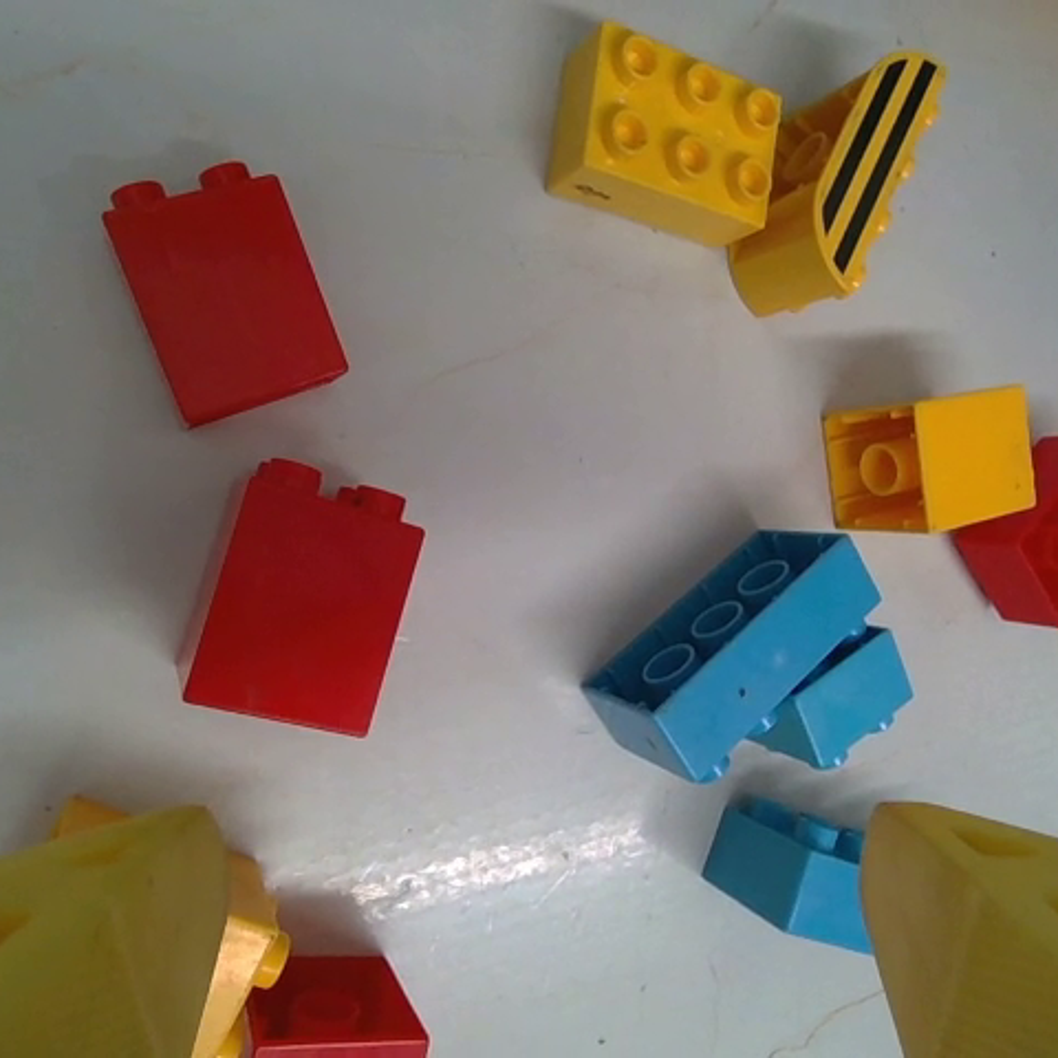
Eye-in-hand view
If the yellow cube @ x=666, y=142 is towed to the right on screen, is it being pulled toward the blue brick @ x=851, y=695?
yes
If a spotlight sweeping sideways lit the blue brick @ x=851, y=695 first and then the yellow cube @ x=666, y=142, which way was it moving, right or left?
left
